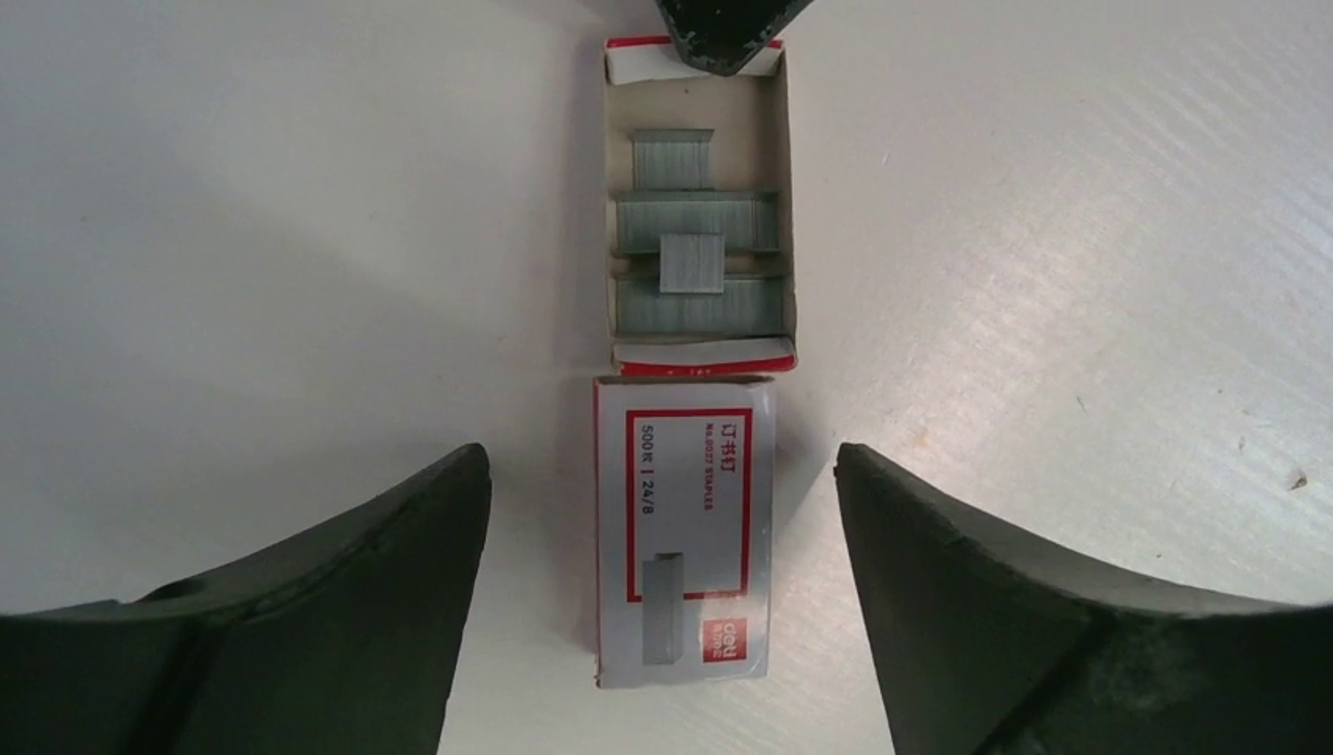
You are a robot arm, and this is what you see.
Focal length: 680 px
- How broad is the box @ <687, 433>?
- About 3.8 centimeters.
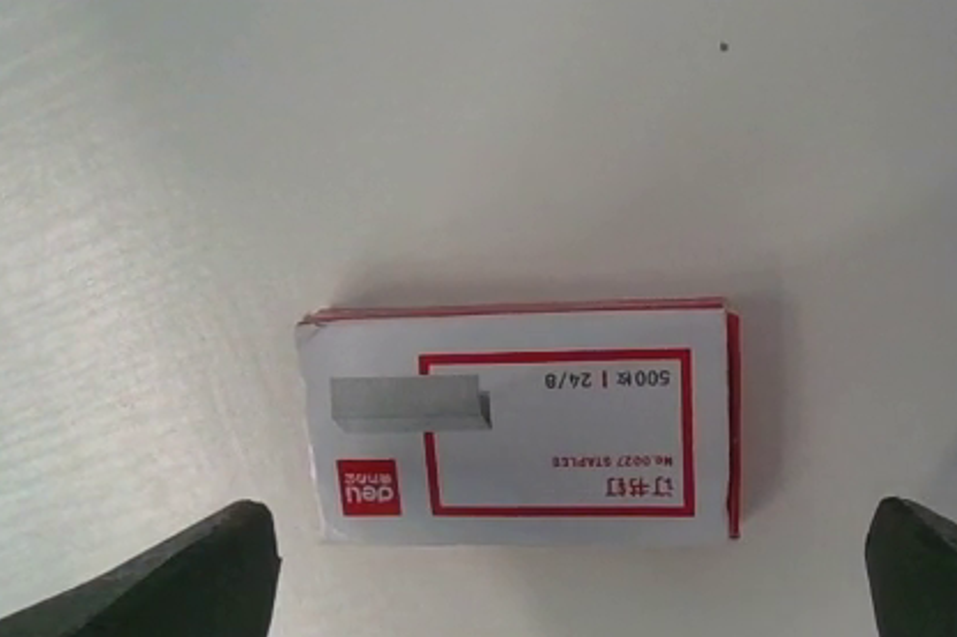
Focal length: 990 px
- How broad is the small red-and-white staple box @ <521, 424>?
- About 3.8 centimeters.
